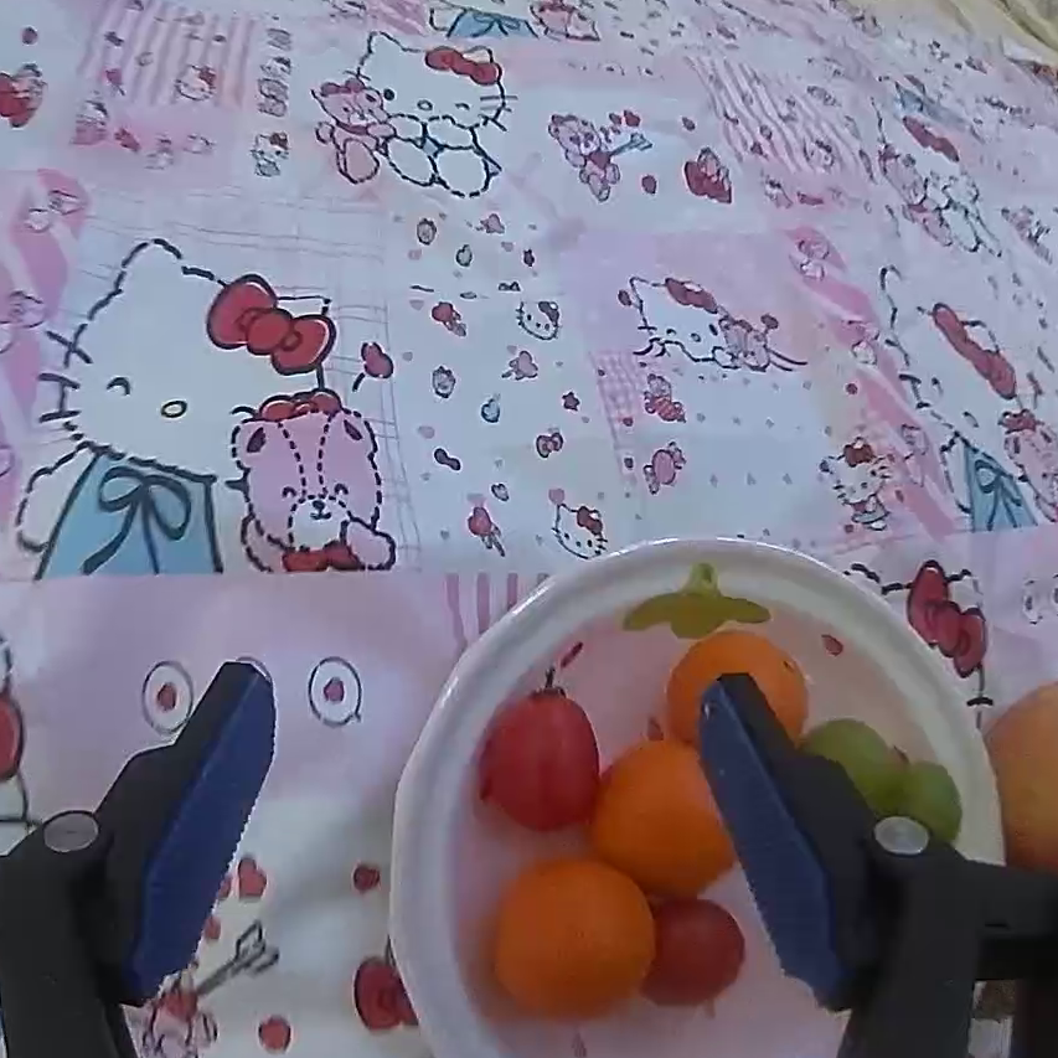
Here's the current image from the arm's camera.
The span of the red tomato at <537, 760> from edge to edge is 30 mm.
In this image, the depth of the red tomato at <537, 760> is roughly 183 mm.
